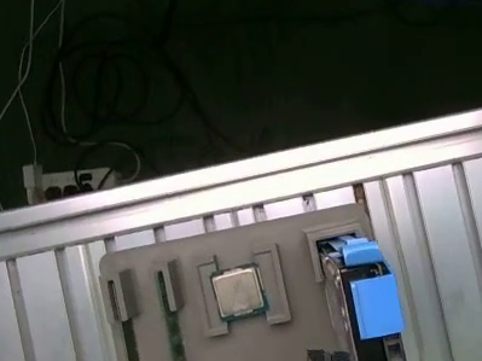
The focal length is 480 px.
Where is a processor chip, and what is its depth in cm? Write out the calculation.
Position in the image: (237, 285)
Edge pixels: (233, 268), (245, 316)
Size in the image = √((245 − 233)² + (316 − 268)²) = 49 px
True size ≈ 3.7 cm
Depth = focal length × true size ÷ size in the image = 480 × 3.7 ÷ 49 = 36.2 cm
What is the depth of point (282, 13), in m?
1.218
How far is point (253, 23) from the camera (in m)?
1.217
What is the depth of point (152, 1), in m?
1.220
